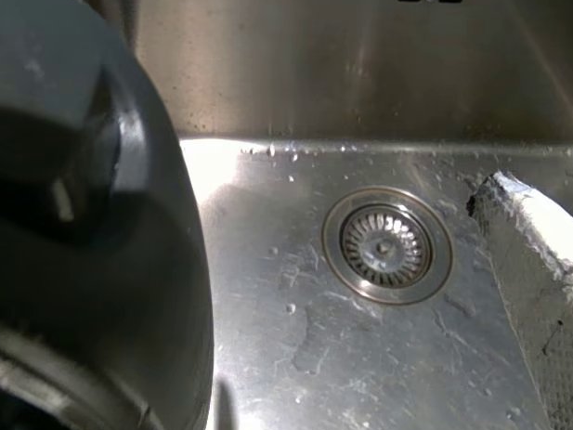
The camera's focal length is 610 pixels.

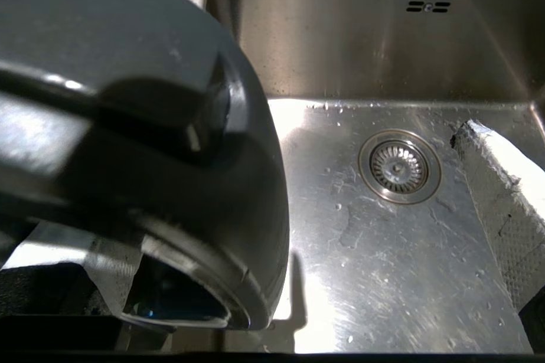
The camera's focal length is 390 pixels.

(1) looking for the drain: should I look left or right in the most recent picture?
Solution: right
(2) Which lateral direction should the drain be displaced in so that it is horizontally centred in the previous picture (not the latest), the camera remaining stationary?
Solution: left
